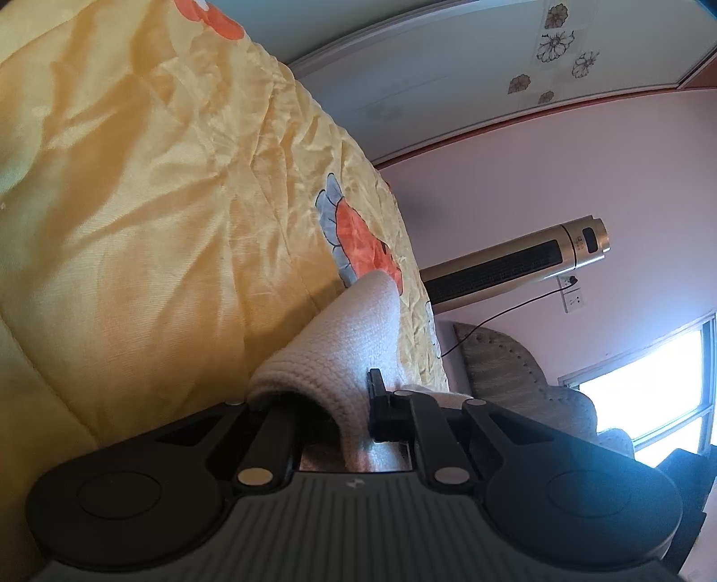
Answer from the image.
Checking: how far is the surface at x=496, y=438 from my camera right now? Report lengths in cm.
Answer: 7.2 centimeters.
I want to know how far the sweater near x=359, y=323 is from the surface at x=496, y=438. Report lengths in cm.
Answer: 8.5 centimeters.
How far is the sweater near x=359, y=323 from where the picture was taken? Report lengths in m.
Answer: 0.146 meters.
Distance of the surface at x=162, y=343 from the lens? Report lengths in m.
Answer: 0.080 meters.
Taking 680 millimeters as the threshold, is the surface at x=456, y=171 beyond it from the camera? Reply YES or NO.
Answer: YES.
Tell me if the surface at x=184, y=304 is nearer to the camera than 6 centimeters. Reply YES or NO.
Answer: NO.
